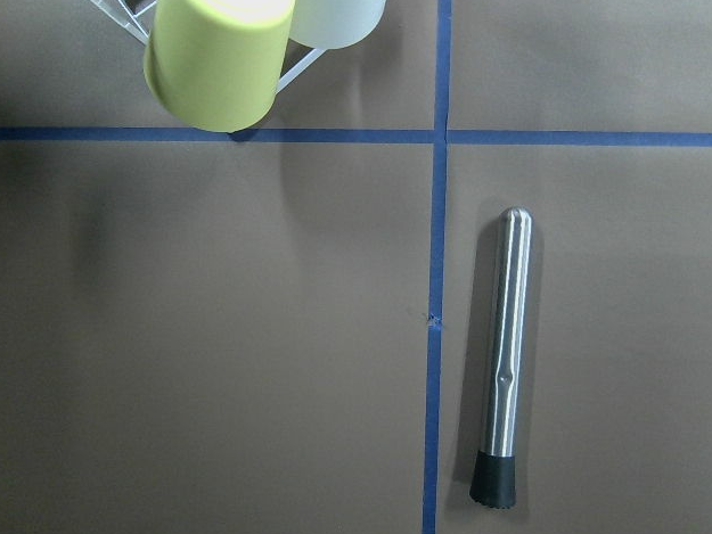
Query: Need depth of point (404, 141) from the camera. Tell me briefly.
Result: Looks like 15.1 inches.
Query: How much distance separates the camera from point (370, 440)? Answer in a sentence.
Result: I'd say 15.5 inches.
Query: So how far away from us is point (367, 240) in this picture? Tell me briefly.
Result: Maybe 15.3 inches.
